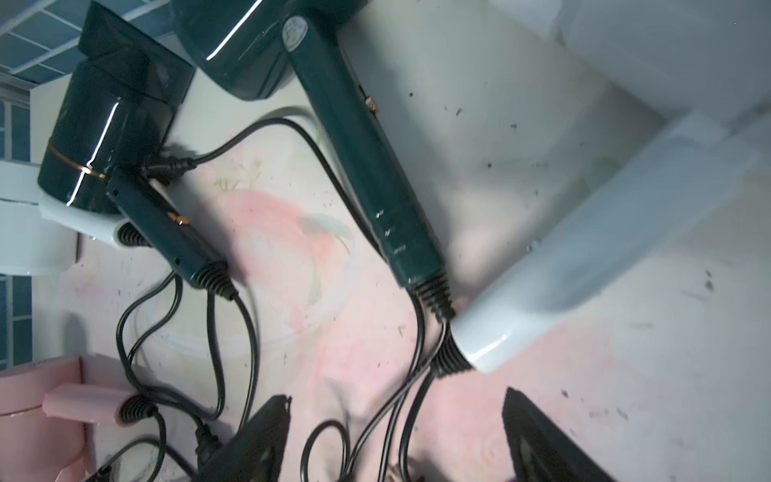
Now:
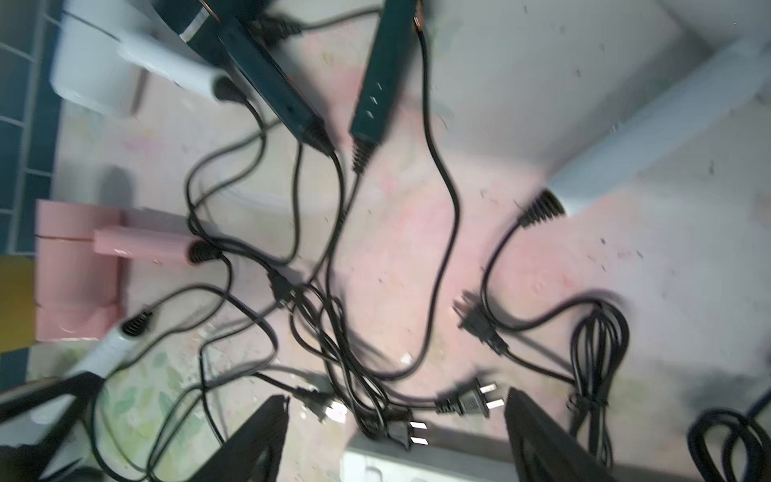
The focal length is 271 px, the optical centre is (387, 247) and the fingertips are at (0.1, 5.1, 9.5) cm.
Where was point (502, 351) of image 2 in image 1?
out of view
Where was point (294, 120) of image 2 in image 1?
[187, 269]
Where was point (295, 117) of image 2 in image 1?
[186, 266]
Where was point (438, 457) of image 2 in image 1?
out of view
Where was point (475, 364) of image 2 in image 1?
out of view
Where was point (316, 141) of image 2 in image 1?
[214, 286]
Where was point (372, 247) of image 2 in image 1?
[293, 398]
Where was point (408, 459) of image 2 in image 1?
out of view
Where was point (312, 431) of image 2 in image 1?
out of view
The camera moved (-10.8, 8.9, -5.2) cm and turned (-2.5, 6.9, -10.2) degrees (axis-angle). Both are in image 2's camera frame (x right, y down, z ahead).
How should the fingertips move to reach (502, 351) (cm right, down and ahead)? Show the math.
In image 1: out of view, so can't triangulate
Estimated depth ≈ 22.5 cm
Right of the camera ≈ 9.6 cm
Down from the camera ≈ 8.0 cm
From the fingertips = (right, down, depth) - fingertips = (9.6, 8.0, 22.5) - (0.1, 5.1, 9.5) = (9.5, 2.9, 13.0) cm
If I closed now, would that point be between the fingertips? no
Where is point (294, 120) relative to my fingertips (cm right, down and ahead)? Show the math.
In image 1: (187, 269)
Lens distortion: small
With the camera's turn undone = (187, 269) rotated by (2.5, -6.9, 10.2) degrees = (132, 216)
Disparity in x = 132 - 294 = -162 px
Pixels from centre = 132 - 387 = -255 px
Depth = (focal length × move right - pixels from centre × move ahead) / disparity = (271 × (-10.8) - (-255) × (-5.2)) / (-162) = (-2926.8 - 1326) / (-162) = -4252.8 / (-162) = 26.3 cm
Right of the camera ≈ -9.0 cm
Down from the camera ≈ -11.6 cm
From the fingertips = (right, down, depth) - fingertips = (-9.0, -11.6, 26.3) - (0.1, 5.1, 9.5) = (-9.1, -16.7, 16.8) cm
If I closed now, would that point be between the fingertips? no
